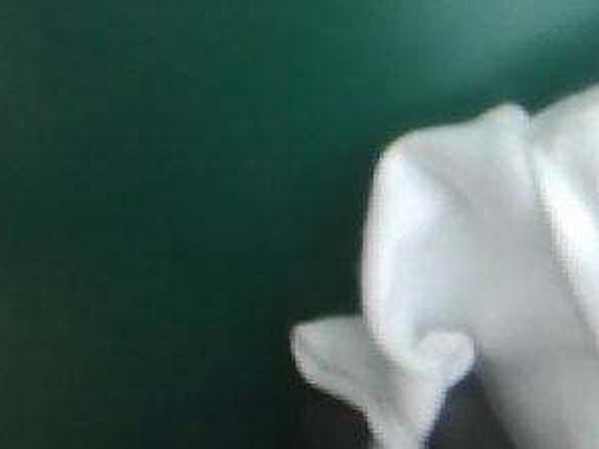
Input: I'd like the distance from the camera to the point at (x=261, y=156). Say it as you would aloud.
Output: one hundred one millimetres
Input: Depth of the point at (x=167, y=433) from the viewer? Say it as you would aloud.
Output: one hundred fifteen millimetres
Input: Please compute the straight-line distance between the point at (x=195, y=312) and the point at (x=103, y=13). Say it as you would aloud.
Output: thirty-two millimetres
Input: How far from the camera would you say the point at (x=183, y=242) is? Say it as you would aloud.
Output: one hundred five millimetres
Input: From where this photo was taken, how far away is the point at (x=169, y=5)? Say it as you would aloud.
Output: ninety-five millimetres
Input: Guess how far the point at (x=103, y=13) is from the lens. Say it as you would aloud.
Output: ninety-six millimetres
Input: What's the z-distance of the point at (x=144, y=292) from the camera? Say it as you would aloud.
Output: one hundred eight millimetres
